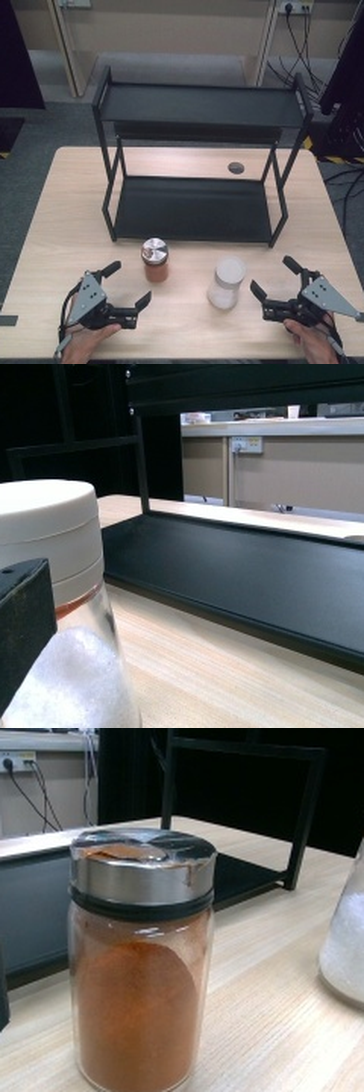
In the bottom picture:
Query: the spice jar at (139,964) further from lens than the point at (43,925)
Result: no
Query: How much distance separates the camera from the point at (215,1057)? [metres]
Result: 0.184 m
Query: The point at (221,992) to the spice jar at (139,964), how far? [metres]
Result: 0.117 m
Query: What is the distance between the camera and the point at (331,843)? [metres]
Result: 1.085 m
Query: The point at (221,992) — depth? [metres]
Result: 0.233 m
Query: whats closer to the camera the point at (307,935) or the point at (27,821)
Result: the point at (307,935)
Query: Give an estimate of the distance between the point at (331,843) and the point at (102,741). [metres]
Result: 0.860 m
